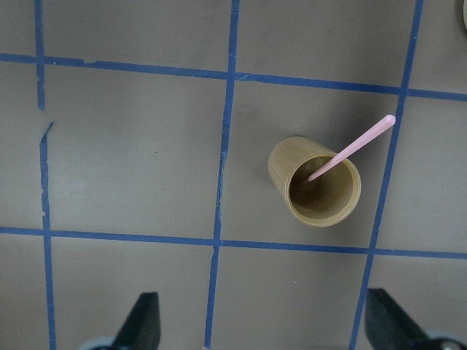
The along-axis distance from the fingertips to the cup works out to 25.3 cm.
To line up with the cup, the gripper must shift right.
